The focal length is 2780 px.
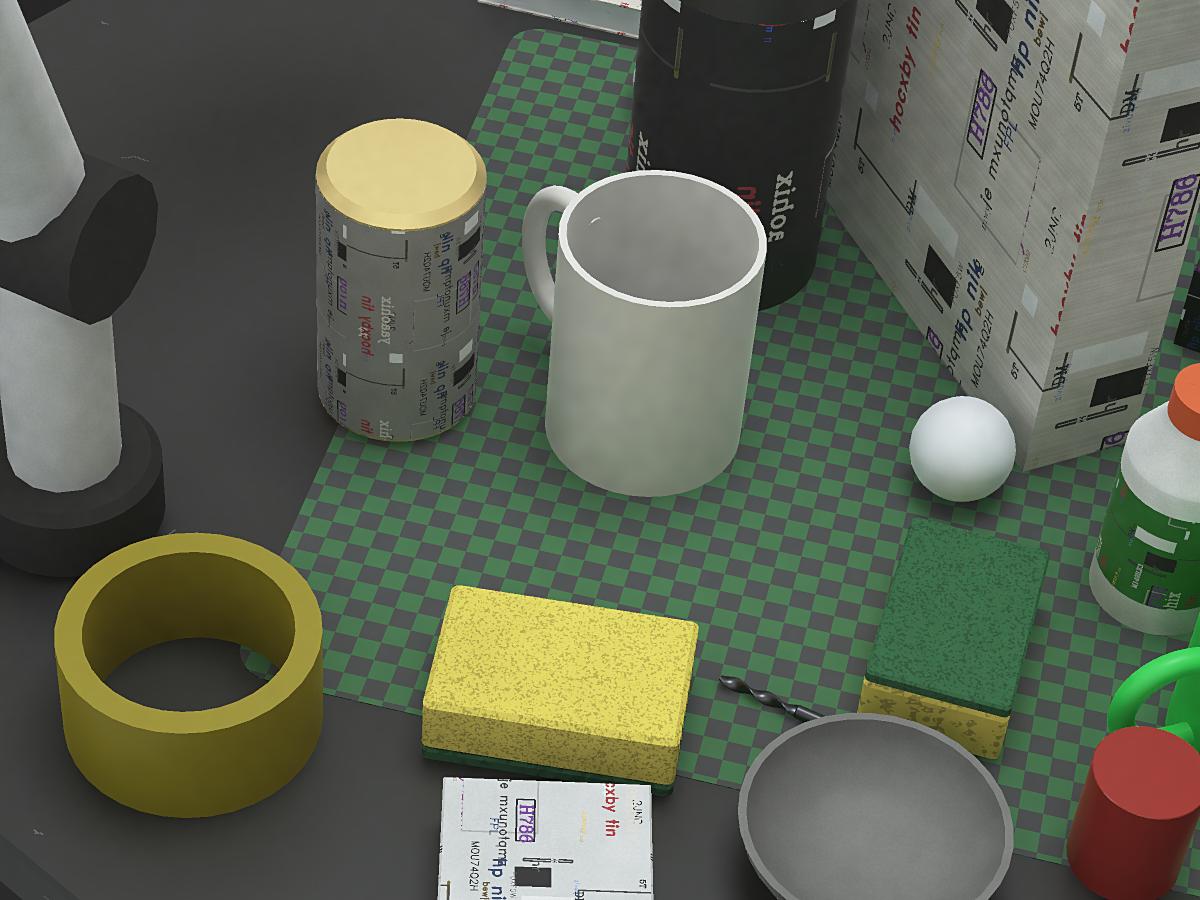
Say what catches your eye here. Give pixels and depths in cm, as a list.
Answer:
- bowl [873, 814]: 101.5 cm
- can [399, 278]: 107.0 cm

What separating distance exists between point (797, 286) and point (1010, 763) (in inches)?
10.50

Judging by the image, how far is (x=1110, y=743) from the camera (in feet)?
3.234

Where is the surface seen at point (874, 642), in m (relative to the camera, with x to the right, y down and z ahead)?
(0.103, 0.072, 1.038)

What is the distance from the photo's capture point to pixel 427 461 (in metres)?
1.132

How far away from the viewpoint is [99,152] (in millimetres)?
1257

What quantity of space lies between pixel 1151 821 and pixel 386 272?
1.158 ft

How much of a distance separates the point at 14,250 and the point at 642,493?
0.937 ft

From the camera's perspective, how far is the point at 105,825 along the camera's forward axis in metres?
0.994

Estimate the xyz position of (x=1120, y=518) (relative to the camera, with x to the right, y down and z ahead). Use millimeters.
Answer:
(200, 26, 1069)

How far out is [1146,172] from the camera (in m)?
1.048

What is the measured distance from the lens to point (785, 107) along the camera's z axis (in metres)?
1.130

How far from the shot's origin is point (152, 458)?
1.076 m

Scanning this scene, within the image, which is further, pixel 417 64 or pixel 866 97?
pixel 417 64

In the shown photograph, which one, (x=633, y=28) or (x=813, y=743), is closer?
(x=813, y=743)

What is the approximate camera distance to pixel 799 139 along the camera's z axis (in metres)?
1.147

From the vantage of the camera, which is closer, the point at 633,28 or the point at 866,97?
the point at 866,97

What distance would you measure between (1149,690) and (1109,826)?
0.053 metres
